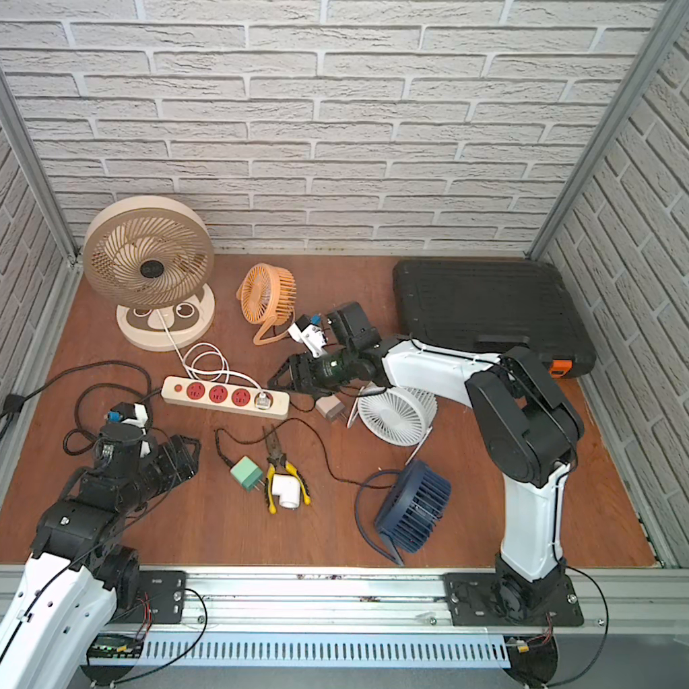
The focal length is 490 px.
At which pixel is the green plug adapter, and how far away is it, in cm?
(245, 471), 85.9 cm
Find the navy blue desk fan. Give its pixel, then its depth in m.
(412, 506), 0.719 m
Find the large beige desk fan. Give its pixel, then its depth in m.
(151, 257), 0.873 m
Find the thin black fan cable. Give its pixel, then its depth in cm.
(230, 463), 87.8 cm
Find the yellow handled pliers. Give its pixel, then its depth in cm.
(276, 461), 88.6 cm
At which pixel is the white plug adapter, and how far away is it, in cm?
(287, 487), 84.2 cm
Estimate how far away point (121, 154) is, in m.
1.05
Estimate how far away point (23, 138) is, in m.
1.00
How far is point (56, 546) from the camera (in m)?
0.54
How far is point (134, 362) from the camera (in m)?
1.03
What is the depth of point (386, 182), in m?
1.11
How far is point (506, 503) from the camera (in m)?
0.62
